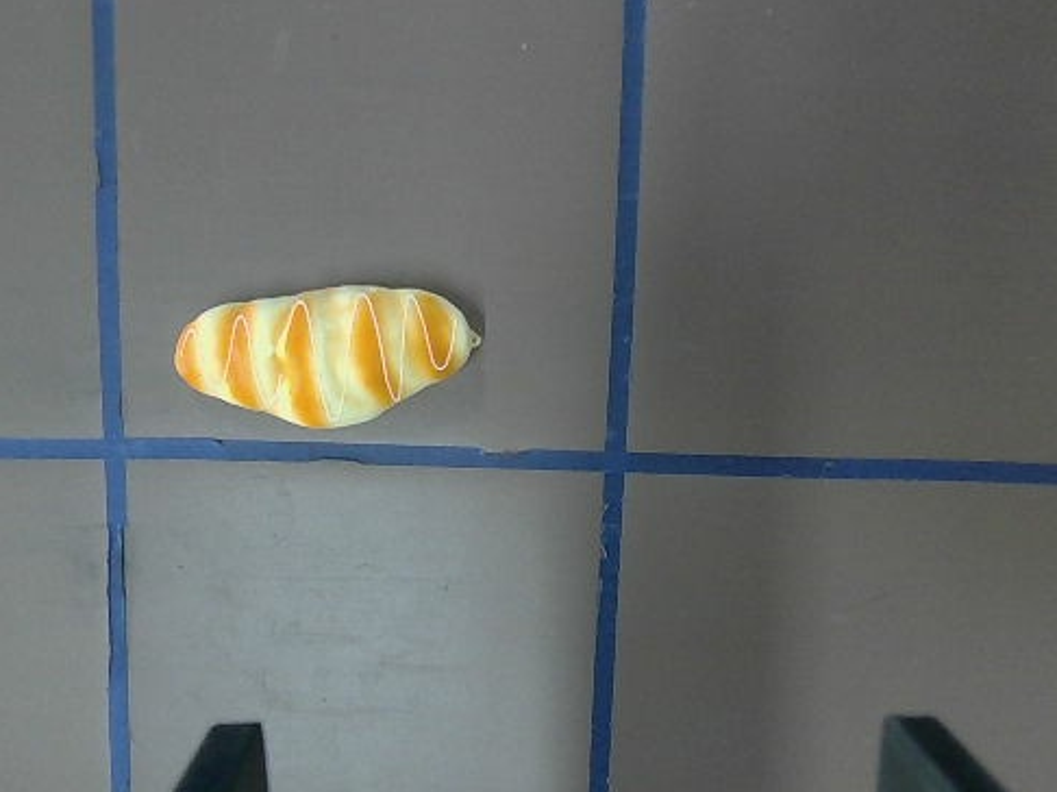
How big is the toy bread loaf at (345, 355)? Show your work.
Physical size: about 13.3 cm
Edges: (186, 380), (476, 335)
Size in the image = sqrt((476 - 186)^2 + (380 - 335)^2) = 293 px
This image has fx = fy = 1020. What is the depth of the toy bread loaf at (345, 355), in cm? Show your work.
Distance from the camera = focal length * physical size / size in the image = 1020 * 13.3 / 293 = 46.3 cm
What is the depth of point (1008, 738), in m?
0.50
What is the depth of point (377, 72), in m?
0.46
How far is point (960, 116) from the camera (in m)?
0.46
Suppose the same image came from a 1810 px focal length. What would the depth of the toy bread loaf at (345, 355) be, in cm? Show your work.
Distance from the camera = focal length * physical size / size in the image = 1810 * 13.3 / 293 = 82.2 cm
